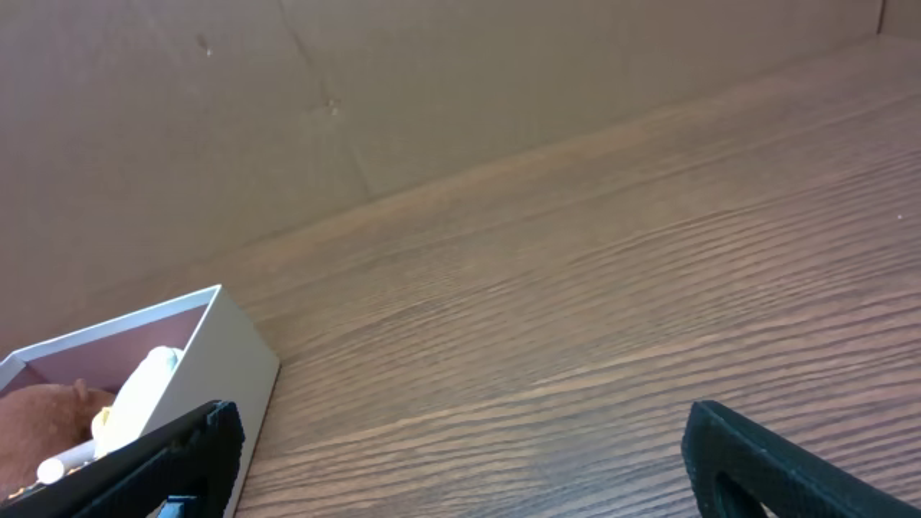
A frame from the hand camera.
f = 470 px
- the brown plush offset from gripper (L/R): left: 29.2 centimeters
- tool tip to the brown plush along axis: 17.9 centimeters
